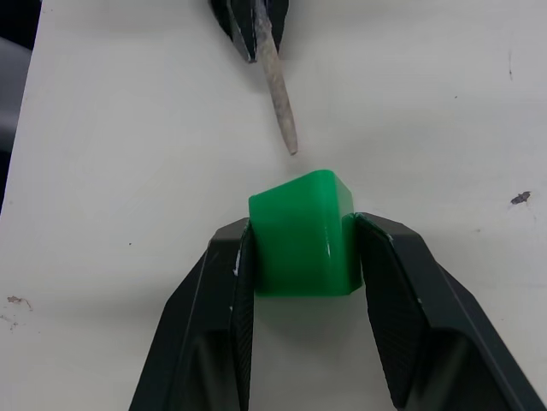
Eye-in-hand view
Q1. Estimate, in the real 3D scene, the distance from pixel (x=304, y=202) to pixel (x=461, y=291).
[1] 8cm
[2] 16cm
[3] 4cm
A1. 3

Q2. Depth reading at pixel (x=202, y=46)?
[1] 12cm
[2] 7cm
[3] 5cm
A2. 1

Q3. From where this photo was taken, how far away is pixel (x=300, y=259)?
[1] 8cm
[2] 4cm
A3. 1

